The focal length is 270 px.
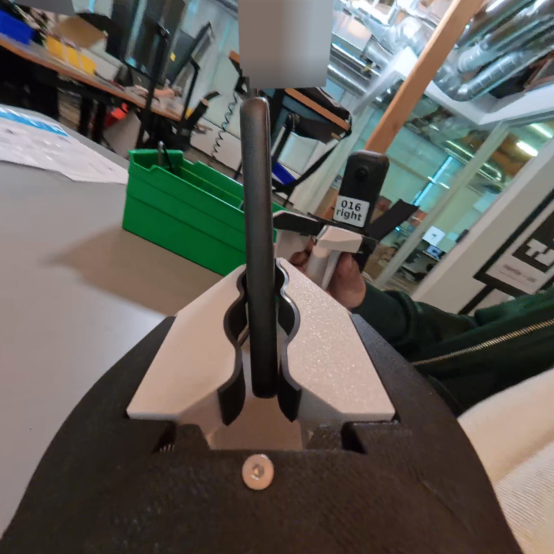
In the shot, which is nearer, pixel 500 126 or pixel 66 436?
pixel 66 436

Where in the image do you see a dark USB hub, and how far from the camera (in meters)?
(256, 247), 0.103 meters

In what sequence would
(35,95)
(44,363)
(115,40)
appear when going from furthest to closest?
(115,40)
(35,95)
(44,363)

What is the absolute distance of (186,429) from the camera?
57 mm

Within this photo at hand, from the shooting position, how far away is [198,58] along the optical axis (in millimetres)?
1388

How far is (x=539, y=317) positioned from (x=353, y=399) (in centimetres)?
37.6

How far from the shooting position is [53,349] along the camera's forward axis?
6.93 inches

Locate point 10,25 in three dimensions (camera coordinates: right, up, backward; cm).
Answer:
(-170.9, 158.8, -167.9)

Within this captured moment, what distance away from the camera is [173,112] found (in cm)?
354.4

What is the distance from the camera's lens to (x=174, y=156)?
0.47 meters

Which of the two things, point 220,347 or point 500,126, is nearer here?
point 220,347

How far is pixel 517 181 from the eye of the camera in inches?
102.80

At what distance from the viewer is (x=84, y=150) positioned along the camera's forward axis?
546mm

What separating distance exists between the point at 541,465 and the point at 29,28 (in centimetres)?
298.8

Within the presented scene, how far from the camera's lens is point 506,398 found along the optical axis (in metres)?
0.27

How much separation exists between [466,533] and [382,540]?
0.01 metres

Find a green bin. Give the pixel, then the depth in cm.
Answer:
(179, 220), 35.6 cm

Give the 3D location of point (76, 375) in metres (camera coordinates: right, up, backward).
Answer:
(-0.138, -0.068, -0.170)

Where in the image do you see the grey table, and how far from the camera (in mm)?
[31,316], 188 mm

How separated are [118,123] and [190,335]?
351.5 centimetres
